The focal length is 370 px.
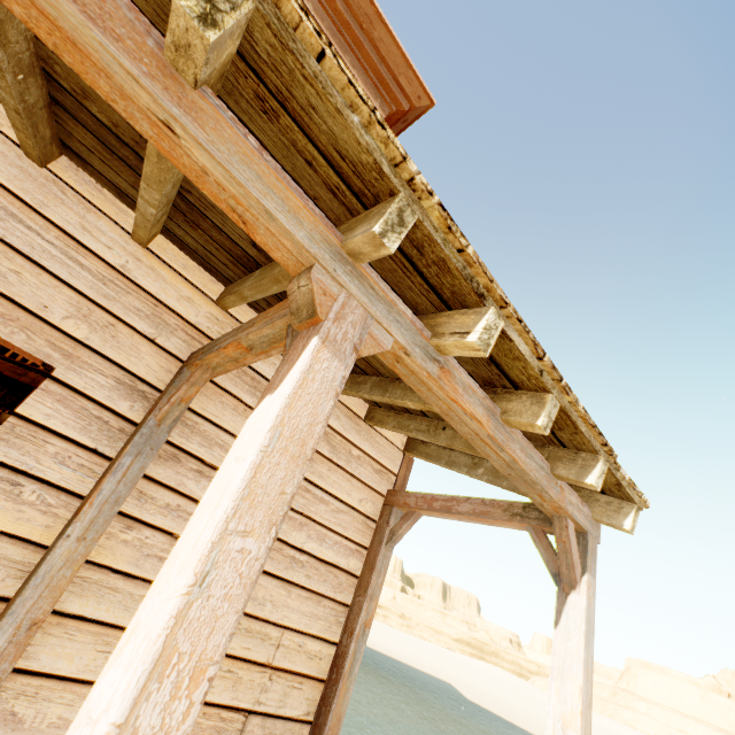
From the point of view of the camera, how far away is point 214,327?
2.98m

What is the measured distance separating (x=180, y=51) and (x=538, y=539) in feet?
10.7

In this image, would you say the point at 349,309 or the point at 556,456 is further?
the point at 556,456

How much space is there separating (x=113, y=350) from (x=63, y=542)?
117cm

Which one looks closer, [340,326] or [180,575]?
[180,575]

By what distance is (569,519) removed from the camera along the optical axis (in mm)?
2410

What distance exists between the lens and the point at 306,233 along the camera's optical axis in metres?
1.25

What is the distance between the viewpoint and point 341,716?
2.99 m

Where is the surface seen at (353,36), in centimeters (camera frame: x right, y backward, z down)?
(-17, -444, -400)

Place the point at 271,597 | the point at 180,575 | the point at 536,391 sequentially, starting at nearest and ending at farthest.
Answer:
the point at 180,575 < the point at 536,391 < the point at 271,597

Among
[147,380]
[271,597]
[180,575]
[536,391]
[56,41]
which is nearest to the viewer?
[180,575]

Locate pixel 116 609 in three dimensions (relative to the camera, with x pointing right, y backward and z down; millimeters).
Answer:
(-1548, -2268, 1492)

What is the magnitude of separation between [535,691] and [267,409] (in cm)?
8173

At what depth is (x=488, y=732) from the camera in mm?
13477

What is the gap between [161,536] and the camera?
8.18 feet

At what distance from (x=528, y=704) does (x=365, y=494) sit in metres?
44.7

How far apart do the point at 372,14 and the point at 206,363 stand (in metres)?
4.83

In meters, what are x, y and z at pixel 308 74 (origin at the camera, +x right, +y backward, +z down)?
(-0.17, -1.03, -0.82)

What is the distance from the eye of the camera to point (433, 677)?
2333 centimetres

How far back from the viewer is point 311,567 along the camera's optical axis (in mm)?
3217

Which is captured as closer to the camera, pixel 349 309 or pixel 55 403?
pixel 349 309

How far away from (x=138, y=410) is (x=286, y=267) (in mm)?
1857

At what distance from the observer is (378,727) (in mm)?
8570
